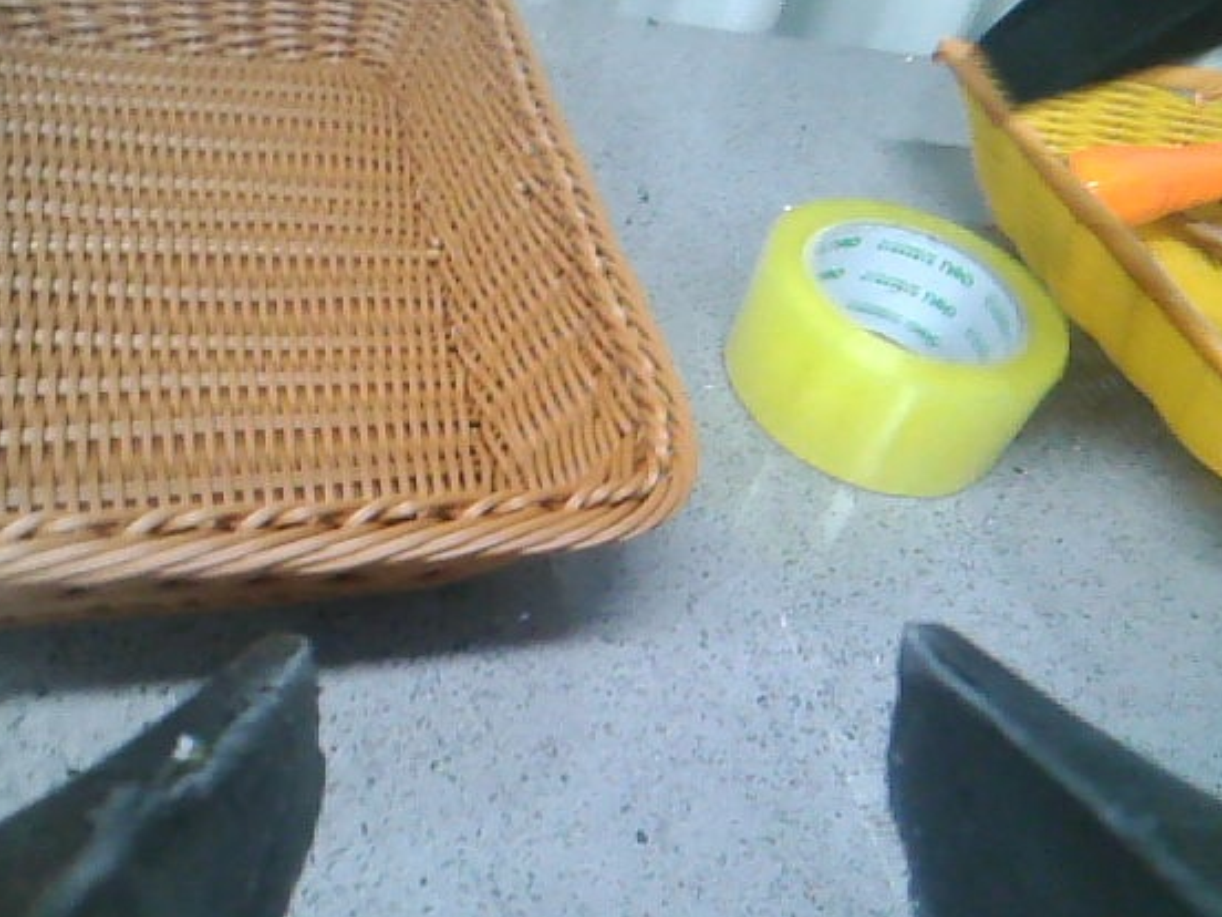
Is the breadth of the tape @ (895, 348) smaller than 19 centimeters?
yep

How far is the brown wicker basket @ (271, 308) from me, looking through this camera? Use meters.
0.348

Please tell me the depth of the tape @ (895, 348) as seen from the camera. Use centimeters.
34.7

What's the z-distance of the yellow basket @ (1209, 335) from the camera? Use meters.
0.373

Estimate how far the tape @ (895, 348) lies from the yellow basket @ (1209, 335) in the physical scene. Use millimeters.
116

